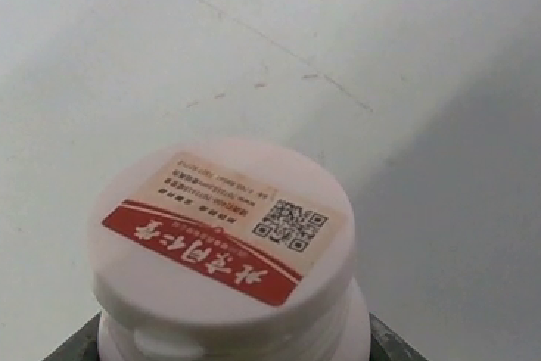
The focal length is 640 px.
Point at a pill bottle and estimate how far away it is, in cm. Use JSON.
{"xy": [235, 329], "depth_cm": 8.0}
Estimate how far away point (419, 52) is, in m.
0.24
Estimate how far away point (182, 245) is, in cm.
8.8
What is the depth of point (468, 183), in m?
0.22
